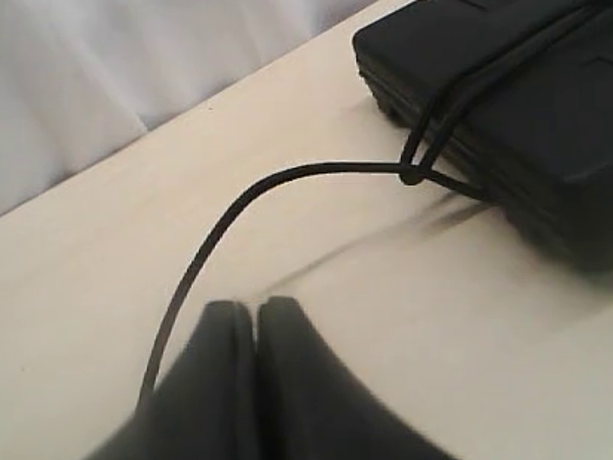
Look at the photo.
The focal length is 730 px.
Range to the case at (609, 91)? approximately 35.6 centimetres
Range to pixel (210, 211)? approximately 52.6 centimetres
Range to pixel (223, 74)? approximately 68.3 centimetres
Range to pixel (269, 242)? approximately 47.1 centimetres
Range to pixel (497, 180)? approximately 37.7 centimetres
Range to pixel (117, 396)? approximately 41.2 centimetres
